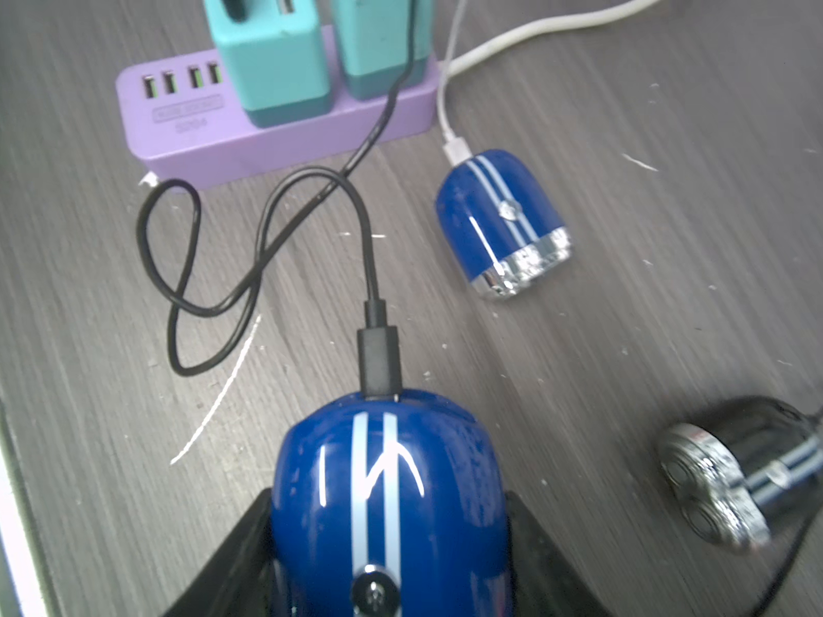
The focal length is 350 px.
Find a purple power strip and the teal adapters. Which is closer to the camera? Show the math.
Purple power strip: at (276, 140), depth ≈ 17.6 cm
Teal adapters: at (276, 65), depth ≈ 14.1 cm
Comparison: 14.1 < 17.6
Closer: teal adapters
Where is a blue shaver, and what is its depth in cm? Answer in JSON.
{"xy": [387, 482], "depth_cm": 6.9}
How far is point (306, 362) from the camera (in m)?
0.18
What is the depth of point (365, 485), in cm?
6.9
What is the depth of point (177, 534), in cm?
16.4
